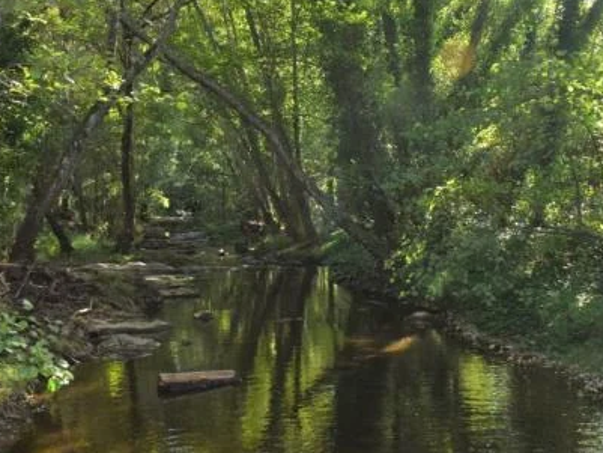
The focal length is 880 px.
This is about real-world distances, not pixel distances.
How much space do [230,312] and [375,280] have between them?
522 cm

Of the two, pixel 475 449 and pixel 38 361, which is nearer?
pixel 38 361

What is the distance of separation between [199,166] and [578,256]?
3510 centimetres

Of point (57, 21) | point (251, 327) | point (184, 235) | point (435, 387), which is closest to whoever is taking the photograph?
point (57, 21)

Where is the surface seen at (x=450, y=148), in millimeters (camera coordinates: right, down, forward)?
(3355, -1761, 20062)

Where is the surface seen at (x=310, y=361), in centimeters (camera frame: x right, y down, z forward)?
(18, 276, 1790)

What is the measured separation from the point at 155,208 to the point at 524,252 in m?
39.9

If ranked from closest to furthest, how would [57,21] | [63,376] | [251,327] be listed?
[63,376] < [57,21] < [251,327]

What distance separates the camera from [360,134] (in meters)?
24.8

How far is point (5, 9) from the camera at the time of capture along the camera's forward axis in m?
8.56

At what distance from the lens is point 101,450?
11553mm

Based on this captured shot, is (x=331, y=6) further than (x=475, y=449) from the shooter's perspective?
Yes

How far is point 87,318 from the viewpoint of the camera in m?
20.0

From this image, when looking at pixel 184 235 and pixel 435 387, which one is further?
pixel 184 235

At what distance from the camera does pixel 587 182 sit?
1887cm

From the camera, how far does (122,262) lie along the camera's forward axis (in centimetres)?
3136

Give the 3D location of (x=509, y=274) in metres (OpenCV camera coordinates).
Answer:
(4.46, 1.04, 19.12)

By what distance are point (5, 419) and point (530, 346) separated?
10228 millimetres

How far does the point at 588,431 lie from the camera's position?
40.4 feet

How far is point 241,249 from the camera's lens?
145 ft

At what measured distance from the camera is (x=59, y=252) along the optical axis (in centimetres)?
3293

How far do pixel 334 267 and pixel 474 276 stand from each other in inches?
532

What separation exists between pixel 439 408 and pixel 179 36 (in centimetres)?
1903
